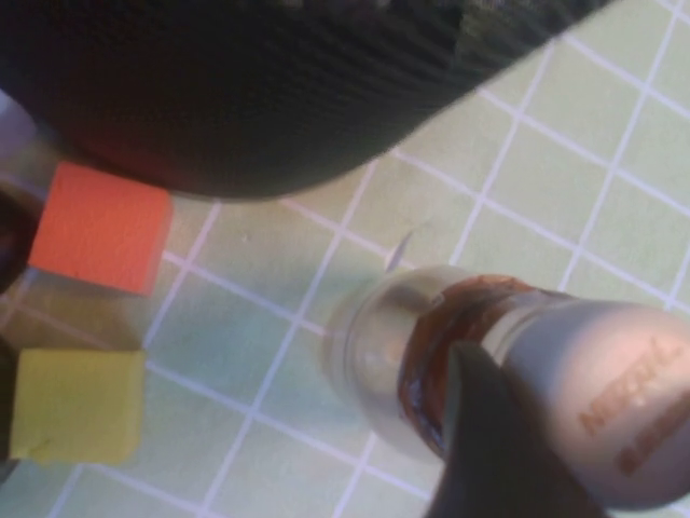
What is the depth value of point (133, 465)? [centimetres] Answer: Approximately 25.1 cm.
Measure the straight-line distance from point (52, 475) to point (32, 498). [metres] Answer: 0.010 m or so.
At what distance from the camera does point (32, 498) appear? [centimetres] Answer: Its depth is about 24.1 cm.
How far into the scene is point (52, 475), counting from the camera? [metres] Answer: Maybe 0.243 m.
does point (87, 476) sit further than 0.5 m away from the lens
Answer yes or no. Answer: no
